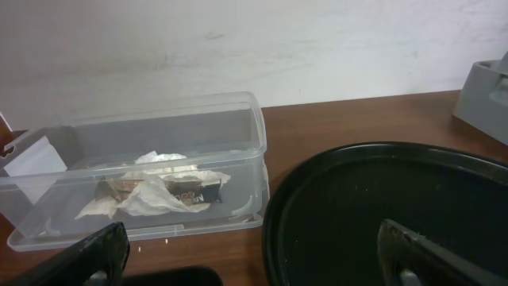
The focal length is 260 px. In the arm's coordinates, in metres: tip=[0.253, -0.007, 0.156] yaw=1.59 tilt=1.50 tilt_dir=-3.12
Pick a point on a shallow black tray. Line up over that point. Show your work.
Shallow black tray: pixel (434, 187)
Spot straight below the gripper: below the picture
Gap right in the picture ≈ 0.232 m
Gap up in the picture ≈ 0.204 m
Picture right, in the arm's axes = (cos(yaw), sin(yaw)) = (cos(1.59), sin(1.59)) = (-0.019, 1.000)
Picture up, in the arm's axes = (-sin(yaw), cos(yaw)) = (-1.000, -0.019)
Move = gap right × picture right + gap up × picture up = 0.232 × (-0.019, 1.000) + 0.204 × (-1.000, -0.019) = (-0.208, 0.228) m
Target = tip + move = (0.253, -0.007) + (-0.208, 0.228) = (0.045, 0.221) m
Length of the move = √((-0.208)² + 0.228²) = 0.309 m
Lined up before moving (within 0.02 m)? 0.309 ≥ 0.02, so no
